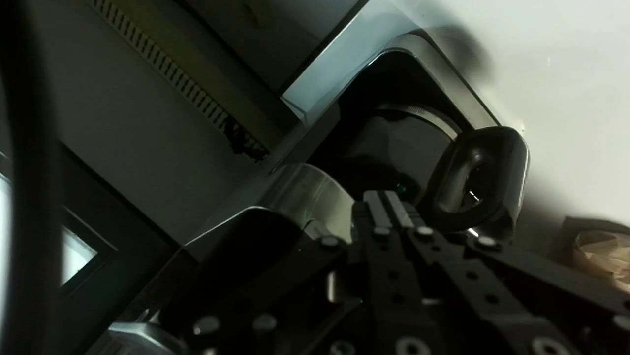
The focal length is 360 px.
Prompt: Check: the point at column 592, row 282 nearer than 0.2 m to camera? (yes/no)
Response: yes

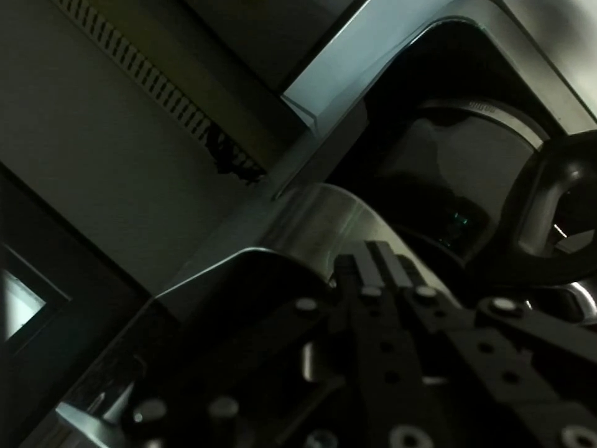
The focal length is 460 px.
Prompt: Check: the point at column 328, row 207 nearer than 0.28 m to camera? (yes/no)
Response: yes

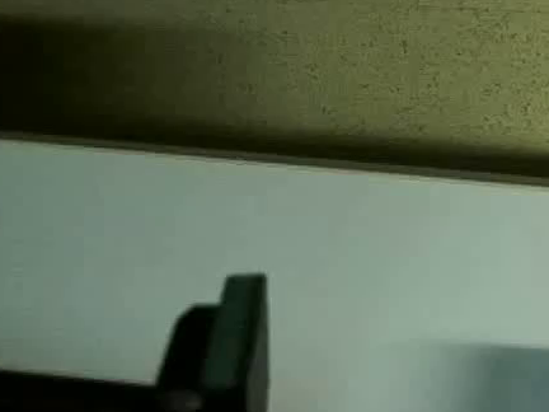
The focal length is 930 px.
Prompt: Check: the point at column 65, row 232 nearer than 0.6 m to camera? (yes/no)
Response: no

